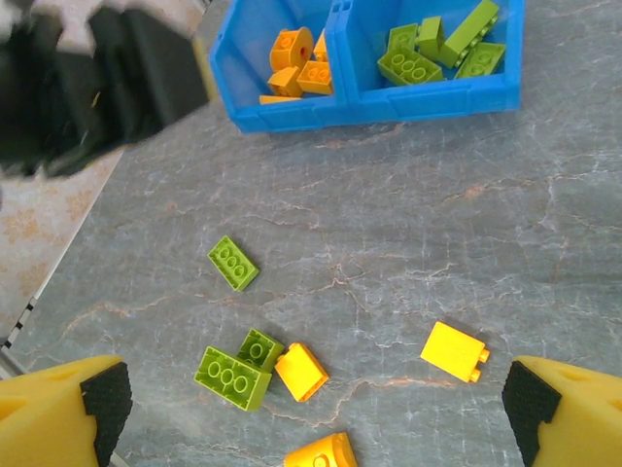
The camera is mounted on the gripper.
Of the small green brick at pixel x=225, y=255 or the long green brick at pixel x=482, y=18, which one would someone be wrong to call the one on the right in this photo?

the small green brick

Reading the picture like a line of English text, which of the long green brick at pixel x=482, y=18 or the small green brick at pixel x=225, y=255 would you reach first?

the small green brick

